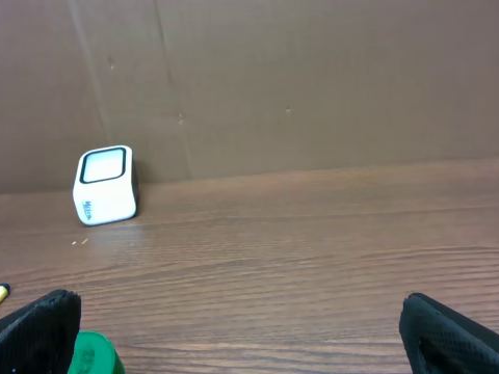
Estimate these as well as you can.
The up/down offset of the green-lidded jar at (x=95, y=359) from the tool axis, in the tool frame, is 0.112m down.
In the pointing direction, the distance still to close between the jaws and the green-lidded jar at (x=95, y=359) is 0.070m.
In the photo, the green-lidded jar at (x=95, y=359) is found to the left of the gripper.
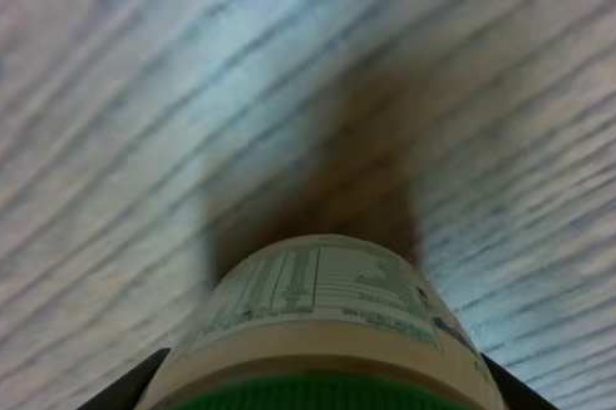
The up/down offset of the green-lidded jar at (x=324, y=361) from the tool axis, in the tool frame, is 0.028m up.
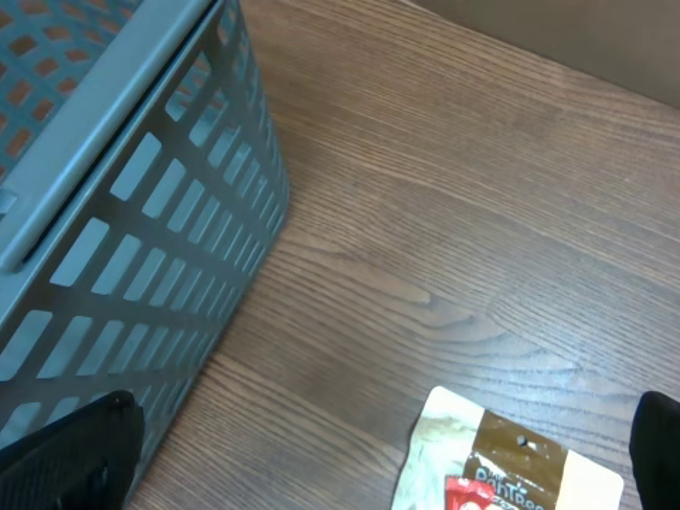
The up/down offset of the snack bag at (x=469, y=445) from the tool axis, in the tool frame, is 0.211m down.
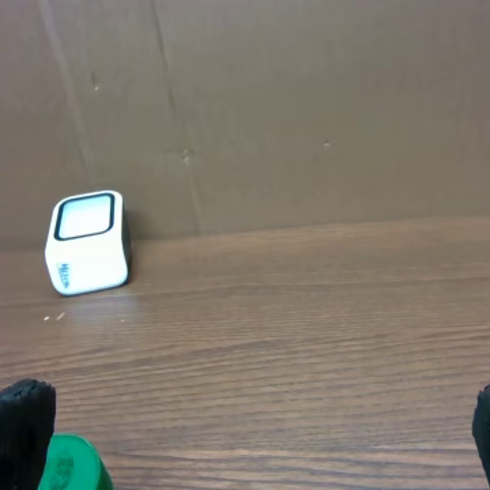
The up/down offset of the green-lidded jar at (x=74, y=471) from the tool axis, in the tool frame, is 0.112m down.
